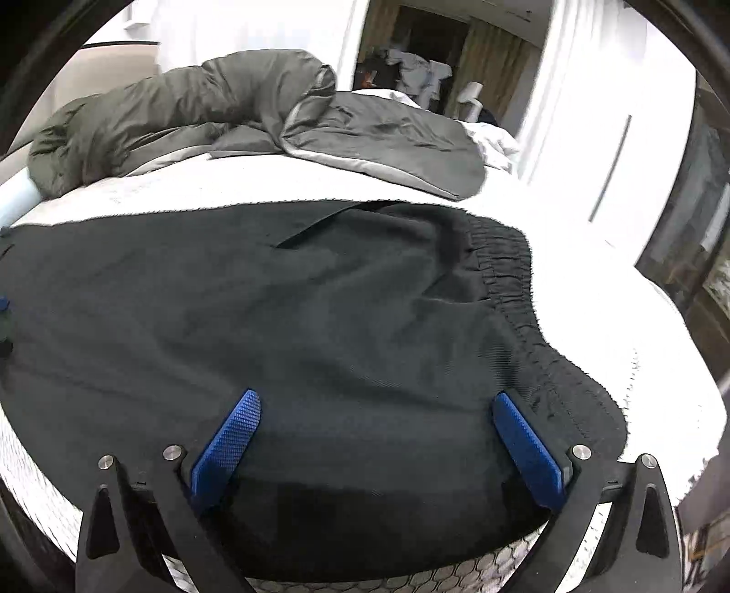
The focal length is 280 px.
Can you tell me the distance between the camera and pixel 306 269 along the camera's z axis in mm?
176

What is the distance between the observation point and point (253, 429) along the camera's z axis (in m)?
0.10

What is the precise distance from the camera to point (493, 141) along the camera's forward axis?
1.15 metres

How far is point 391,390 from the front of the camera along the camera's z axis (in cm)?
12.2

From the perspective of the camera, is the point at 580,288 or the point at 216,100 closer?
the point at 580,288

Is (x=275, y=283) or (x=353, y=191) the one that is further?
(x=353, y=191)

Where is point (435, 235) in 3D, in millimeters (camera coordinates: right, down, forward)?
(44, -55, 191)

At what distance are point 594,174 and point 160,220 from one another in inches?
89.33

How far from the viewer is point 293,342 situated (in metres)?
0.14

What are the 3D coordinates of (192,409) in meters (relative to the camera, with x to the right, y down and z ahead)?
(-0.083, 0.044, 0.104)

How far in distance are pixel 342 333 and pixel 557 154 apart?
2.18 metres

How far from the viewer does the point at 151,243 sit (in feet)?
0.58

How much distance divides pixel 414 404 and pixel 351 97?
103.8 centimetres

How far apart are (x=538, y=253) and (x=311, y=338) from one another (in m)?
0.42

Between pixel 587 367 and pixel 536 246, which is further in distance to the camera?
pixel 536 246

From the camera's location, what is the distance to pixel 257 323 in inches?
5.65

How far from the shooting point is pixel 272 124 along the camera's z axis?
58.6 centimetres

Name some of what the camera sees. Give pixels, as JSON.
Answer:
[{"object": "pale bolster", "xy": [15, 192]}]
